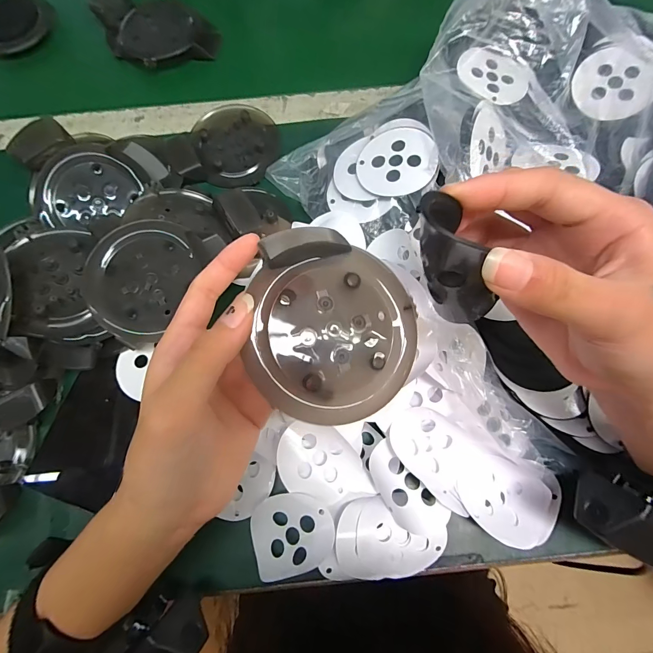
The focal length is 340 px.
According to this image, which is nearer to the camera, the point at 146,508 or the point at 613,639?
the point at 146,508

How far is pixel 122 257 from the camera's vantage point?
9.62 inches

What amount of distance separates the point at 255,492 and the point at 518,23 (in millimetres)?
399

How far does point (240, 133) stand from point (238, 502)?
1.088 feet

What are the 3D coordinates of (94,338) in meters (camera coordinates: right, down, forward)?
(-0.174, 0.009, 0.251)

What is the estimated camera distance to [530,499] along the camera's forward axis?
237mm

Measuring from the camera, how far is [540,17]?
0.826 feet

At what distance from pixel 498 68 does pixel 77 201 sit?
0.366 m

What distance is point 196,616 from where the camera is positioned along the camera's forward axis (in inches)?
7.89

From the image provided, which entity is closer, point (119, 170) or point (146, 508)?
point (146, 508)

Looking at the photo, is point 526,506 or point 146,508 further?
point 526,506

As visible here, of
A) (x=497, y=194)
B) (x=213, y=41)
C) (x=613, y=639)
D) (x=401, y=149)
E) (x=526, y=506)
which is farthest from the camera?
(x=613, y=639)

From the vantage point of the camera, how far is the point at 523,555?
0.230m

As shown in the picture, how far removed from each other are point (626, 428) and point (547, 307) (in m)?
0.117

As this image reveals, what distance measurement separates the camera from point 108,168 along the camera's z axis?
0.274 meters

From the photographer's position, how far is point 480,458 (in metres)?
0.244

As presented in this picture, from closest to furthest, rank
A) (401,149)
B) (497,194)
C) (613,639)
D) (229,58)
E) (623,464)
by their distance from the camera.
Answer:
(497,194)
(623,464)
(401,149)
(229,58)
(613,639)

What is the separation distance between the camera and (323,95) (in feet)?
1.138

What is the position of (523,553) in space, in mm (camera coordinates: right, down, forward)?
(135, 155, 230)

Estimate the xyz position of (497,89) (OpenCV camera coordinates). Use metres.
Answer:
(0.140, -0.194, 0.275)

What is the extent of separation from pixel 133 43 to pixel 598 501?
1.842 feet

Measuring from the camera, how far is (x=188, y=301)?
0.177 meters

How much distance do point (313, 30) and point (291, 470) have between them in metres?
0.886
